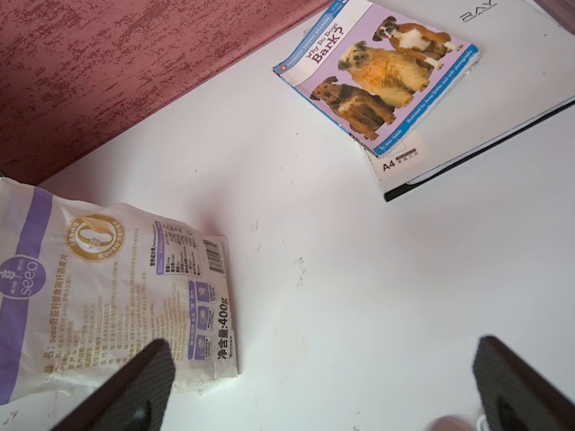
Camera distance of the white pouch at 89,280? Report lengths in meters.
0.256 m

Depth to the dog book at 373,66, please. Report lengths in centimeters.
38.9 cm

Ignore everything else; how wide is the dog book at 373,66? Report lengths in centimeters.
15.2 cm

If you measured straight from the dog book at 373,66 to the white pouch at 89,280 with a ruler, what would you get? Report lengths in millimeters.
350 mm

